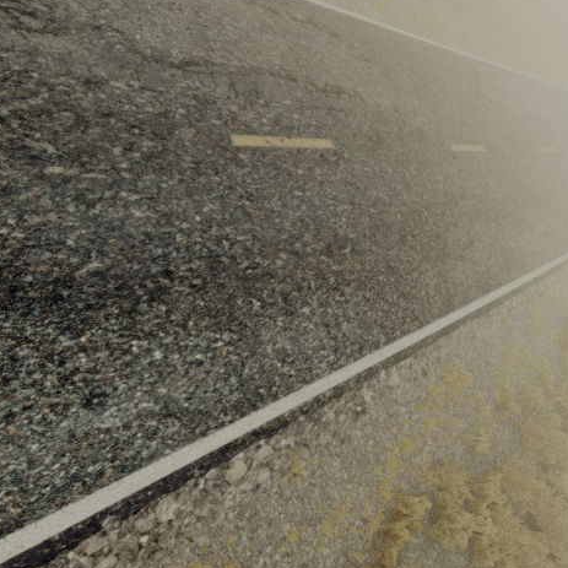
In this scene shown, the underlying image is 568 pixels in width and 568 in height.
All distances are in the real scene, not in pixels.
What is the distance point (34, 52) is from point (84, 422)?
4019 millimetres

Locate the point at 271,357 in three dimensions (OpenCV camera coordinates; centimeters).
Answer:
(-12, 90, 502)

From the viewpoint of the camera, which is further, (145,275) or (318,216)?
(318,216)

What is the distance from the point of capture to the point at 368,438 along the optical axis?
5.65 metres

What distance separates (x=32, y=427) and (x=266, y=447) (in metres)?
2.36

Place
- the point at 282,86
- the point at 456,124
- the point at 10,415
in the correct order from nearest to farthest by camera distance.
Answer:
the point at 10,415 → the point at 282,86 → the point at 456,124

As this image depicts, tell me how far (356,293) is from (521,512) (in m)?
4.15

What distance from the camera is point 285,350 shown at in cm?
514

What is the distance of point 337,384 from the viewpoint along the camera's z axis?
18.0 feet

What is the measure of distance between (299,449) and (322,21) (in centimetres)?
813

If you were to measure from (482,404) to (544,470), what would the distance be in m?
2.16

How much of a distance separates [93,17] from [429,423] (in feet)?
24.5

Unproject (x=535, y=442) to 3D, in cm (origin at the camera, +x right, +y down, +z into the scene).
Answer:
(474, 296, 712)

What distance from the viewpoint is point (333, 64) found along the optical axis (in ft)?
24.7

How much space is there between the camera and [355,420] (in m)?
5.61

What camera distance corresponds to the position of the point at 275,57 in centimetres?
667

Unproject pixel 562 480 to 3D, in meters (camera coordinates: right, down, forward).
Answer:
(5.62, 3.93, 7.61)

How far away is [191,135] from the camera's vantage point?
17.3ft

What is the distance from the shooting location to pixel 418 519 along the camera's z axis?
224 inches

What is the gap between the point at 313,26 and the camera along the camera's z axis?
7638 mm

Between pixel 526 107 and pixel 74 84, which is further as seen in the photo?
pixel 526 107

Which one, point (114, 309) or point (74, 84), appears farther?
point (74, 84)

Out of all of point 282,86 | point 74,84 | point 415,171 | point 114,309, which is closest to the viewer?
point 114,309
